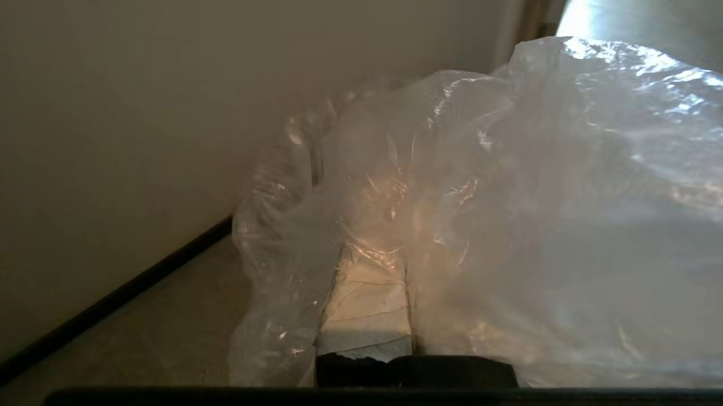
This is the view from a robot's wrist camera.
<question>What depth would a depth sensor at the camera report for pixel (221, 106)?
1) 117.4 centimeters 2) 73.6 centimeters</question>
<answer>2</answer>
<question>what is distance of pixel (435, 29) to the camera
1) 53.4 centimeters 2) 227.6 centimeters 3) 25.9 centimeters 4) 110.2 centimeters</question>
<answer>4</answer>
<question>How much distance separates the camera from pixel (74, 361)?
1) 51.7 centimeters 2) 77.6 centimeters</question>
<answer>2</answer>
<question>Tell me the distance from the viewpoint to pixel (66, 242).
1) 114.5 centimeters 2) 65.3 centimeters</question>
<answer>2</answer>
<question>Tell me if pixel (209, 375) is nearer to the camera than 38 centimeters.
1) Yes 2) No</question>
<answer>2</answer>
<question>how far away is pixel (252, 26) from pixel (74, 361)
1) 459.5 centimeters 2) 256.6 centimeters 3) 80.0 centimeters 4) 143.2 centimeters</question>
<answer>3</answer>
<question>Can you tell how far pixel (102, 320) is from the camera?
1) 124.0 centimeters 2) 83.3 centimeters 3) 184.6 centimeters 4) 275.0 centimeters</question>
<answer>2</answer>
